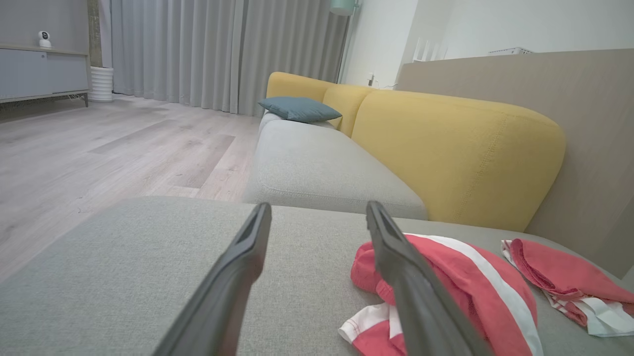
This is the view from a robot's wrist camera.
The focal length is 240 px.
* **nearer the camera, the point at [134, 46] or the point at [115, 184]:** the point at [115, 184]
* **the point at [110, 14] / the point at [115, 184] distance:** 124.2 inches
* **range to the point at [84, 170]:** 46.5 inches
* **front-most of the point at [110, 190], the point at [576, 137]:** the point at [576, 137]
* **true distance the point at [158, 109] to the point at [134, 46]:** 41.8 inches
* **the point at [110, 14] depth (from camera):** 110.8 inches
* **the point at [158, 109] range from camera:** 110.6 inches
